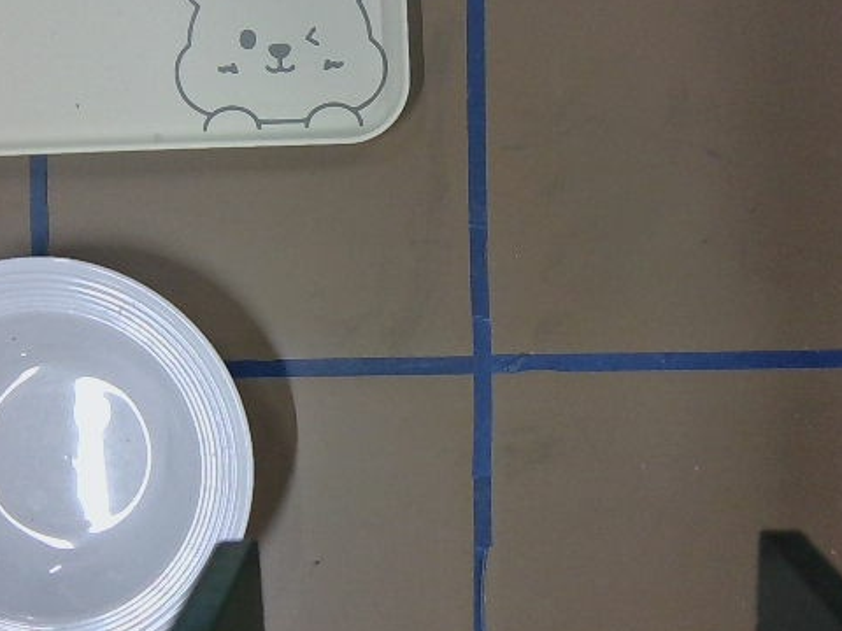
(1) Does the white round plate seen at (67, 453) appear on the left or right relative to the tool tip?
a: right b: left
Solution: b
(2) how far till the fingertips are even with the white round plate
a: 0.18 meters b: 0.28 meters
Solution: b
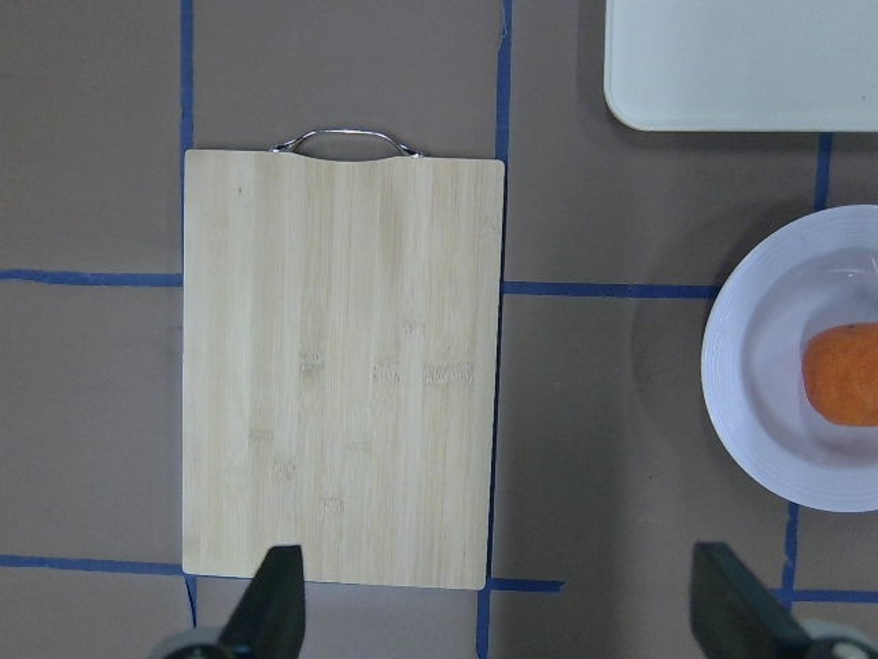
(3) Does the white round plate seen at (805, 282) appear on the left or right relative to the tool tip?
a: right b: left
Solution: a
(4) how far till the fingertips are even with the white round plate
a: 0.32 meters b: 0.51 meters
Solution: a
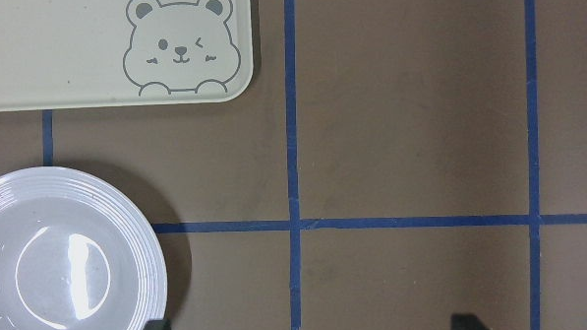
(5) Does the white round plate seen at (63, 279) appear on the left or right relative to the tool tip?
a: left b: right
Solution: a
(6) how far till the fingertips are even with the white round plate
a: 0.99 meters b: 0.15 meters c: 0.28 meters d: 0.53 meters
Solution: c
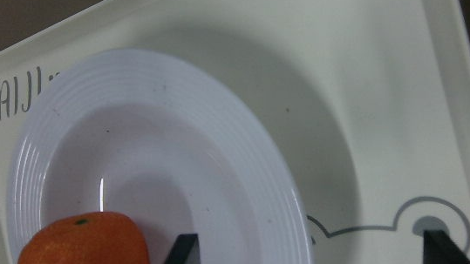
(7) Does the white round plate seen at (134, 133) appear on the left or right relative to the tool tip?
a: left b: right
Solution: a
(8) how far till the fingertips are even with the orange
a: 0.02 meters b: 0.05 meters
Solution: b
